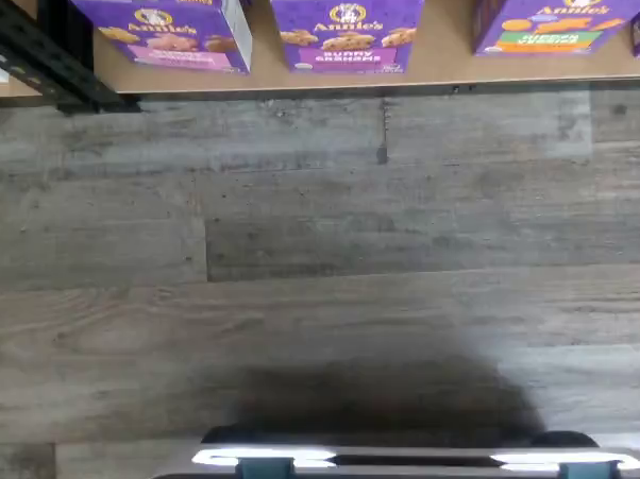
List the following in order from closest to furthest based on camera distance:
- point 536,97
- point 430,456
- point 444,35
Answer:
1. point 430,456
2. point 444,35
3. point 536,97

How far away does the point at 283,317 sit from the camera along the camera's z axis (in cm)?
82.4

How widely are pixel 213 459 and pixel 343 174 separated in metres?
0.43

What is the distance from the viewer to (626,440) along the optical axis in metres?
0.80

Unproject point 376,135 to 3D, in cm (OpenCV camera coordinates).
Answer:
(7.4, -13.6, 83.9)

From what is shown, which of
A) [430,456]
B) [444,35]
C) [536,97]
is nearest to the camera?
[430,456]

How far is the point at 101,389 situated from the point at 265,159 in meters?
0.36

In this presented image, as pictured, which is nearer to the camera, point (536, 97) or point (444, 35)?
point (444, 35)

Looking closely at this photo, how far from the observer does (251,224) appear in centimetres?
83.6

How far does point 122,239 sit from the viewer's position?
84.3cm

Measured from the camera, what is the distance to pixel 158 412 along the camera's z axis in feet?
2.70

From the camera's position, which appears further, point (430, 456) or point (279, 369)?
point (279, 369)

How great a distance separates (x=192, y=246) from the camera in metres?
0.84

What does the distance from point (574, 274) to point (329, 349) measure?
0.33 m

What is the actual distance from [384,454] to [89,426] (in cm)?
45.1

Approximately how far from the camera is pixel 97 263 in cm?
84.1

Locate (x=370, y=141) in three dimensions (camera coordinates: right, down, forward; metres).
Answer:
(0.066, -0.128, 0.839)

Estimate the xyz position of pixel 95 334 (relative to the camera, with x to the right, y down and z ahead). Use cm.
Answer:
(-29.0, 12.2, 83.4)

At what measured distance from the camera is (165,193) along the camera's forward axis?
0.84 meters

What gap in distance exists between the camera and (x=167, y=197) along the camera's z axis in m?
0.84

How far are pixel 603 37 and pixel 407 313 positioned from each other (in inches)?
15.26

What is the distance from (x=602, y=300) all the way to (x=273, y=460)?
1.727ft
